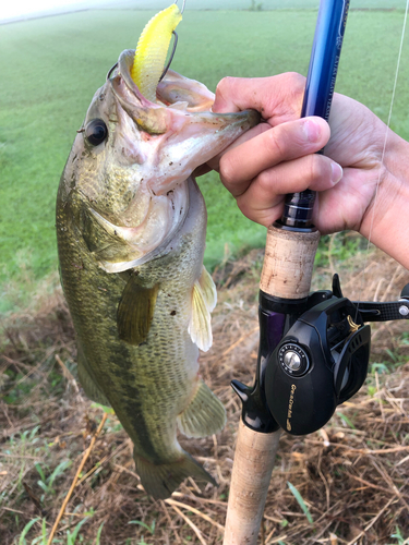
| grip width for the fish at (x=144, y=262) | 91 millimeters |
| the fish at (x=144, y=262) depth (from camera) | 337 millimeters |
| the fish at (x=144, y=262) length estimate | 291 millimeters |
